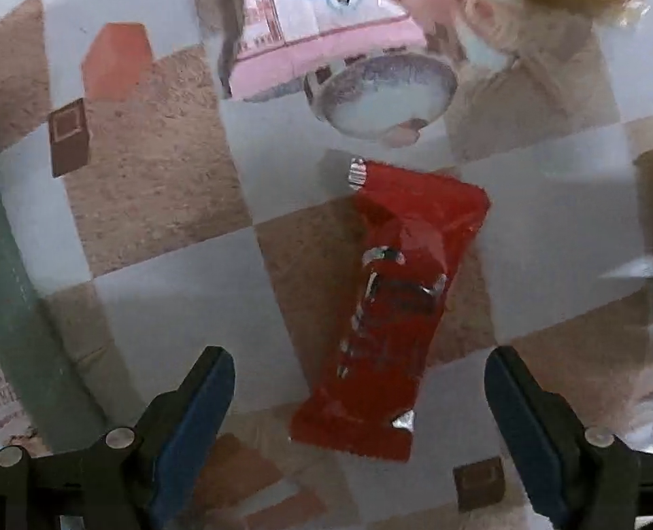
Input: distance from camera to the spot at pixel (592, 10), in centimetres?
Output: 9.9 centimetres.
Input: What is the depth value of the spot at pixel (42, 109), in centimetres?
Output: 12.3 centimetres.
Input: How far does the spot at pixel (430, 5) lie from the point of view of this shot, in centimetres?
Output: 10.8 centimetres.
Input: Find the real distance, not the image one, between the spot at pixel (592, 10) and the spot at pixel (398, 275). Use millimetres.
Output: 111 millimetres.
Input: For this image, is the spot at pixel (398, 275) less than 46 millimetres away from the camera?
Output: No.
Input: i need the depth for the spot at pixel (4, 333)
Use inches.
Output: 4.4 inches.
